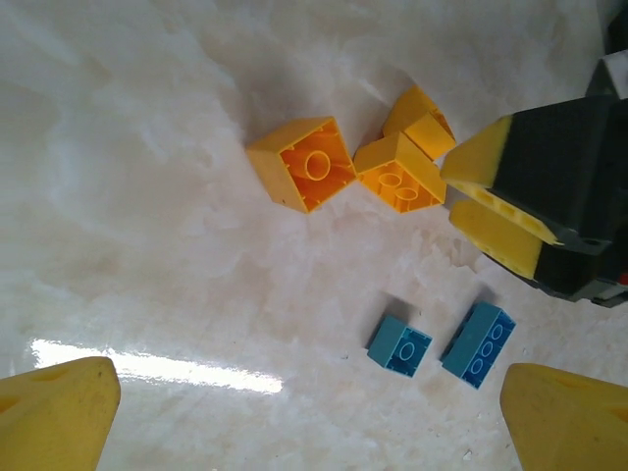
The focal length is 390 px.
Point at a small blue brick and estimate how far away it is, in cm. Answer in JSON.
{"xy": [474, 348], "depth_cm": 29.9}
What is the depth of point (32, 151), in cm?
15.3
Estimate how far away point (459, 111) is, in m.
0.26
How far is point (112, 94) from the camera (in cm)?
16.2
